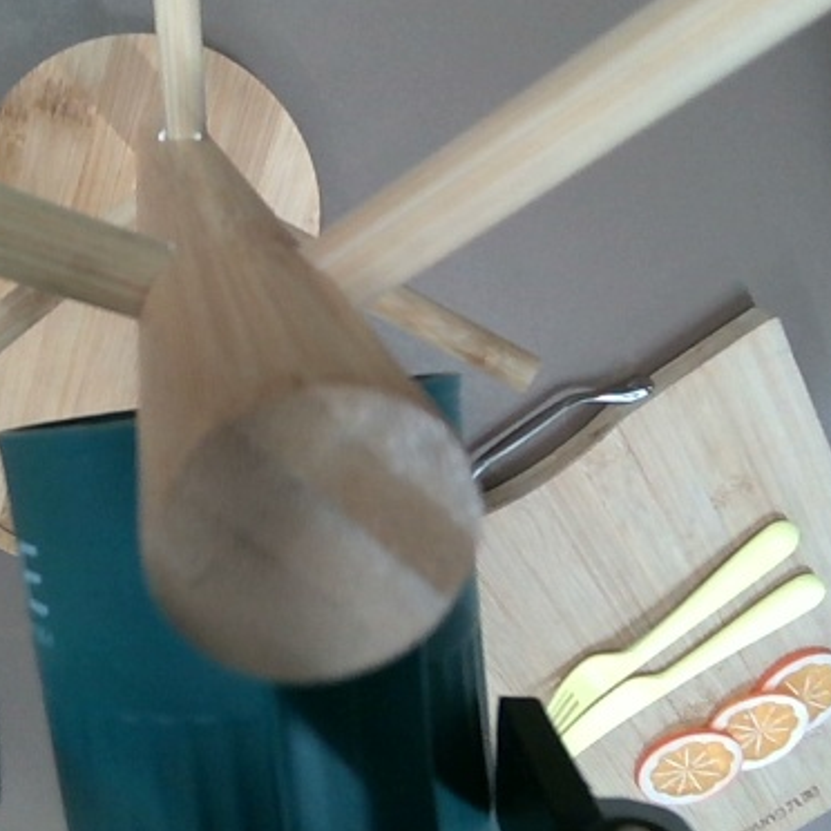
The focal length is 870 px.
How far is the teal cup from the end of the gripper fingers? Reply in plain English. 6.2cm in a straight line.
